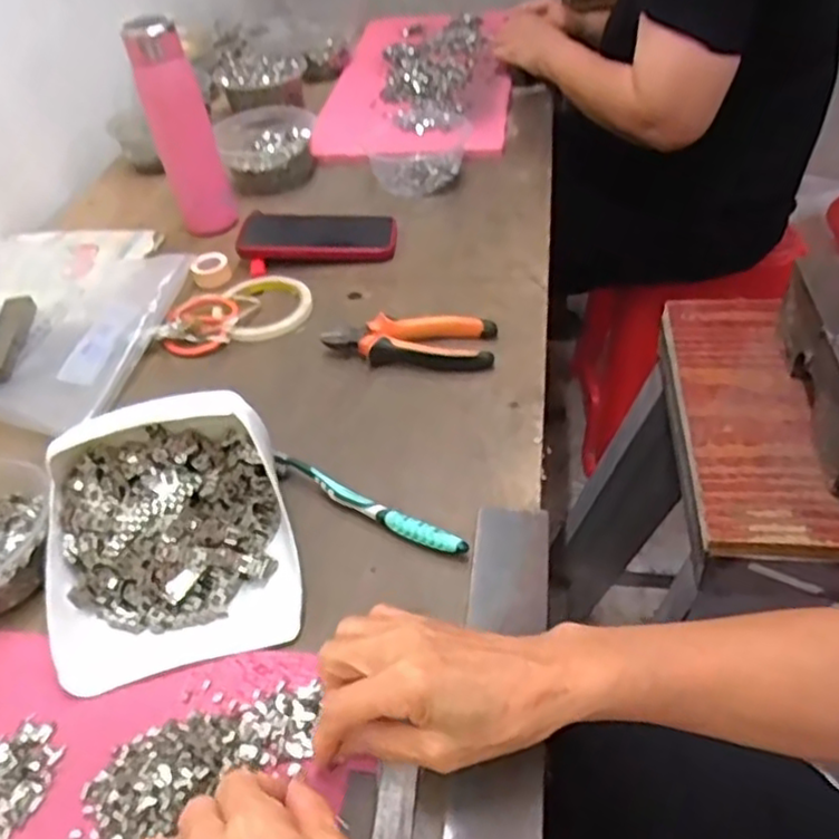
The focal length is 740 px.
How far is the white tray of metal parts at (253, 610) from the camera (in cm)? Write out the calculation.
Edges: (173, 394), (173, 670)
Physical span across the line of sight ~ 18.0 cm
Span in pixels = 670 - 394 = 276 px
Depth = focal length * physical span / span in pixels = 740 * 18.0 / 276 = 48.3 cm
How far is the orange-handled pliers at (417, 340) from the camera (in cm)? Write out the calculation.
Edges: (324, 333), (490, 340)
Physical span across the line of sight ~ 14.7 cm
Span in pixels = sqrt((490 - 324)**2 + (340 - 333)**2) = 166 px
Depth = focal length * physical span / span in pixels = 740 * 14.7 / 166 = 65.5 cm
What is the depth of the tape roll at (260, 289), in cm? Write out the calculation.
Edges: (224, 296), (312, 296)
Physical span across the line of sight ~ 8.8 cm
Span in pixels = 312 - 224 = 88 px
Depth = focal length * physical span / span in pixels = 740 * 8.8 / 88 = 74.0 cm
